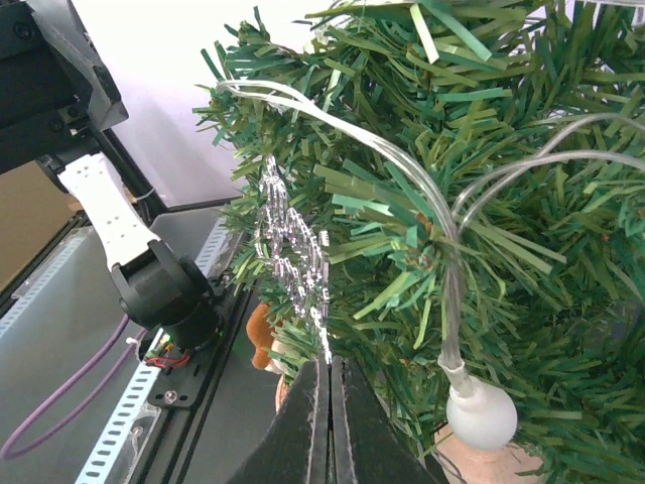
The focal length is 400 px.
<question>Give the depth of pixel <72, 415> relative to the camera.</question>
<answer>Estimated at 19.4 inches.</answer>
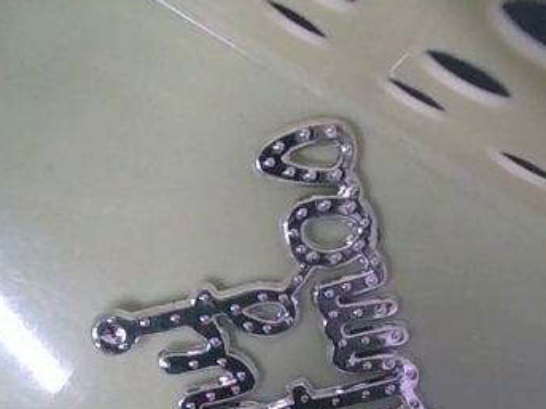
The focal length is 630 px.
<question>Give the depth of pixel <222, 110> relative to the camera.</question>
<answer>Estimated at 3.4 inches.</answer>
